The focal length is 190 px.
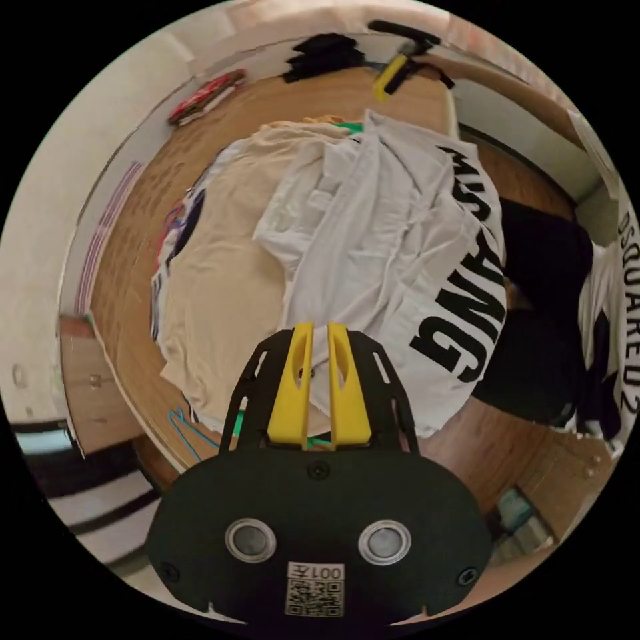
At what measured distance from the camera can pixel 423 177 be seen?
0.746 feet

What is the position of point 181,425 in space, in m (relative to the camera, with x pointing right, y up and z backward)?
(-0.438, -0.308, -0.430)

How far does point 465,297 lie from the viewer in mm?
239

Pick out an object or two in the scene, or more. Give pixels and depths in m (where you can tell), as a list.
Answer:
- round wooden bench (133, 253)
- beige T-shirt (220, 300): 0.303 m

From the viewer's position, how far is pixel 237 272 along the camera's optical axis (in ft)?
1.00

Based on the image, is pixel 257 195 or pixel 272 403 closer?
pixel 272 403

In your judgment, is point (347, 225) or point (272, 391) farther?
point (347, 225)

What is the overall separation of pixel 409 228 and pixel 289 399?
0.975 ft

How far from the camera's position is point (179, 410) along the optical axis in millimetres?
433

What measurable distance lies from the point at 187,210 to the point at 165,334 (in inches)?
12.87

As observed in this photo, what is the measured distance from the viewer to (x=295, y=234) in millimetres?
287

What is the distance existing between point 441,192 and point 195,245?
49.1 cm

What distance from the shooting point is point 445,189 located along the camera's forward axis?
0.22m

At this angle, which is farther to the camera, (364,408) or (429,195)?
(429,195)

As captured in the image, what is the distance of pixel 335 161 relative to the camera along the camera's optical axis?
9.90 inches

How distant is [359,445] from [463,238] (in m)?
0.32

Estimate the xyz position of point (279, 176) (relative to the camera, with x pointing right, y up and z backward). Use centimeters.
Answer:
(-8.3, 28.1, -28.5)

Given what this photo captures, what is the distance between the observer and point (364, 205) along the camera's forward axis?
0.26 metres
